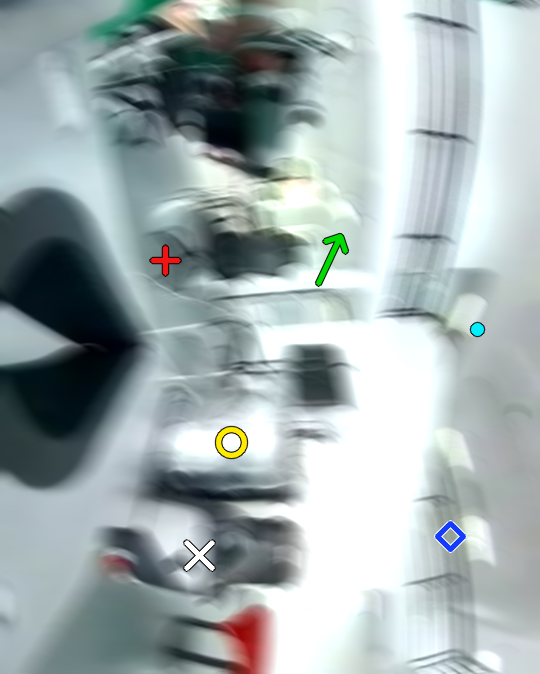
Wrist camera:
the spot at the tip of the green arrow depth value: 6.14 meters.
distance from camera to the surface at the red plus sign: 2.08 meters.
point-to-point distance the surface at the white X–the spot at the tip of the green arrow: 6.80 meters.
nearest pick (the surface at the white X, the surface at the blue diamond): The surface at the white X.
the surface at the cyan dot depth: 4.53 meters.
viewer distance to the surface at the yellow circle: 1.47 meters.
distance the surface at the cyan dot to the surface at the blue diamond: 4.22 meters.
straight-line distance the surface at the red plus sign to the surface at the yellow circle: 1.66 meters.
